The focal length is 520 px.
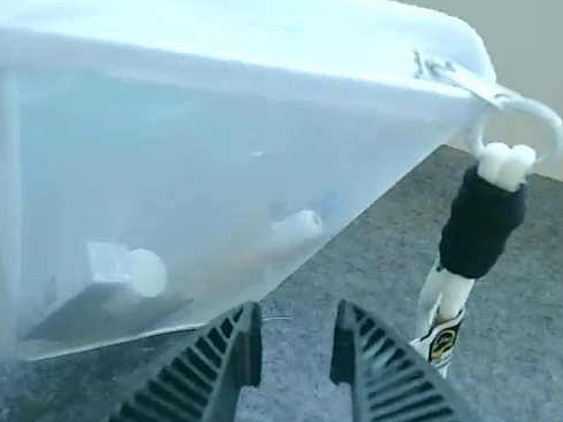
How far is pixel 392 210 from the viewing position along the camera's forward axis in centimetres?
38.4

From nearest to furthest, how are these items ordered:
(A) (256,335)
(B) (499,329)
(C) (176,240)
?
(A) (256,335) < (C) (176,240) < (B) (499,329)

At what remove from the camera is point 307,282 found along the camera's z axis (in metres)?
0.323

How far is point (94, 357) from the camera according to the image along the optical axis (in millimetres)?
269

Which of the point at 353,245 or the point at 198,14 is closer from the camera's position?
the point at 198,14

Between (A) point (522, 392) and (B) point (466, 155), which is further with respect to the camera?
(B) point (466, 155)

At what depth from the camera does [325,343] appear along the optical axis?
293 mm

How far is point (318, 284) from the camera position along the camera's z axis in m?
0.323

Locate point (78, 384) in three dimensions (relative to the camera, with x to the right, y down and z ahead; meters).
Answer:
(-0.100, 0.086, 0.258)

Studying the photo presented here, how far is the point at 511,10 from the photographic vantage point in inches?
15.04

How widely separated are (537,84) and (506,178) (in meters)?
0.295

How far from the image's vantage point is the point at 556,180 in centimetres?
44.4

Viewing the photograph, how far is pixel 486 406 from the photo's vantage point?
27.7cm

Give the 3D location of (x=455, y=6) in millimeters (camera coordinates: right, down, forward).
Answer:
(132, -155, 392)

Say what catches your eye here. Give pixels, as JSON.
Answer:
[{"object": "pouch wall", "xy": [206, 159]}]

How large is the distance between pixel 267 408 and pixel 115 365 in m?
0.081

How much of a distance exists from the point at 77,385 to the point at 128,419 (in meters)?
0.190

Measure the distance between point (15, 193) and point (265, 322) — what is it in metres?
0.180
